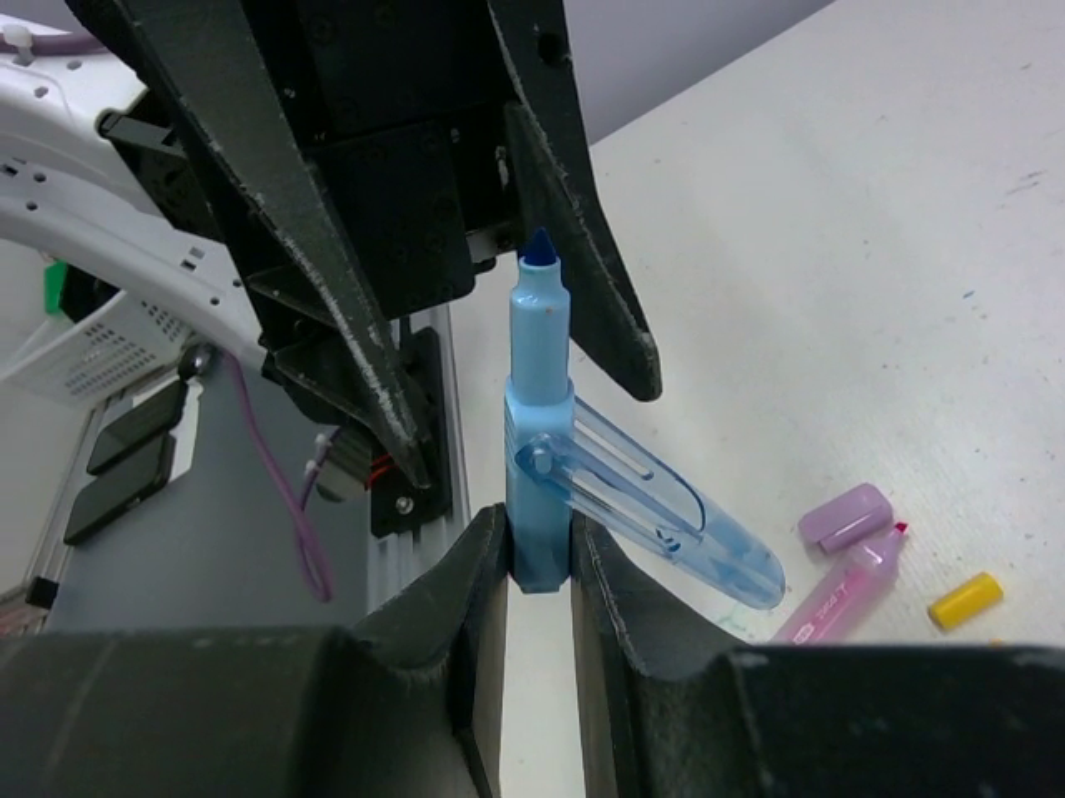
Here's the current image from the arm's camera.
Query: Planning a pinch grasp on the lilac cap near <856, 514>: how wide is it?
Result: around 2.2 centimeters
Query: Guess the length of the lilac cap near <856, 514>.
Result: around 4.5 centimeters
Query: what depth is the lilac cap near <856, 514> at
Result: around 32.9 centimeters
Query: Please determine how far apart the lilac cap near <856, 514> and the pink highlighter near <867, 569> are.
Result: around 2.8 centimeters
